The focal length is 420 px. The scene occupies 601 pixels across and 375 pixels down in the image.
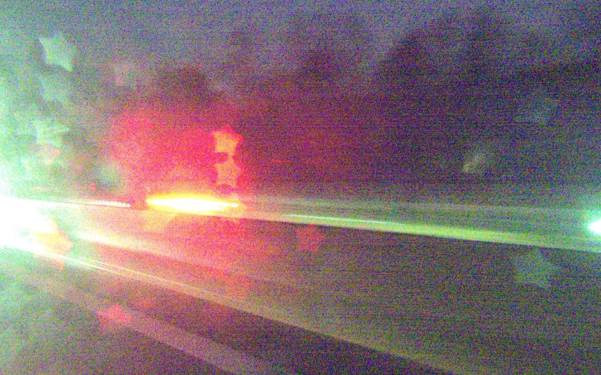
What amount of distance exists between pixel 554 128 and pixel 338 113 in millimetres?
22941

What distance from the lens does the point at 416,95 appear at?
1478 inches

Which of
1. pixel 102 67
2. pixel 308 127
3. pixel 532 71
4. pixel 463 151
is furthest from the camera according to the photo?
pixel 308 127

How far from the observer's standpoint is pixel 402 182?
3155 cm

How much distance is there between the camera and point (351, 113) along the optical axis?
153 ft

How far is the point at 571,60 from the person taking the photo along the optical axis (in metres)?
36.1

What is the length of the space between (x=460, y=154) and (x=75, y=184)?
162ft

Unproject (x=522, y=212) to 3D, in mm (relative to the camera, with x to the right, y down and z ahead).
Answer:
(11610, 1235, 23905)

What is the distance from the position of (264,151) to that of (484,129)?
2088 centimetres

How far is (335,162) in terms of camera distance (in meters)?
36.2

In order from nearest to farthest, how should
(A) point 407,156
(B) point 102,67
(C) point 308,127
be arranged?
(B) point 102,67 → (A) point 407,156 → (C) point 308,127

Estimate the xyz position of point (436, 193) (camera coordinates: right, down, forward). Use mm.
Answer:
(8396, 285, 27723)

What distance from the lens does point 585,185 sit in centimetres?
2351

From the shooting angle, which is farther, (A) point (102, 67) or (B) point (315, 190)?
(B) point (315, 190)

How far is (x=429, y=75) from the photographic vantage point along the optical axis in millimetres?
36332

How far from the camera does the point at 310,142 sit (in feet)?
130

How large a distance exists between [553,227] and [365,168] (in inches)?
537

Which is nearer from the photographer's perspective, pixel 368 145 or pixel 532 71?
pixel 368 145

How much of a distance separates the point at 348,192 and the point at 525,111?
46.1ft

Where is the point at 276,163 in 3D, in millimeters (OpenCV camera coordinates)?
(-2243, -2183, 39054)

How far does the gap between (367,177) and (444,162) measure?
564 cm

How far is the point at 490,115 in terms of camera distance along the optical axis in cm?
3116

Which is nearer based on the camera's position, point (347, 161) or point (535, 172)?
point (535, 172)
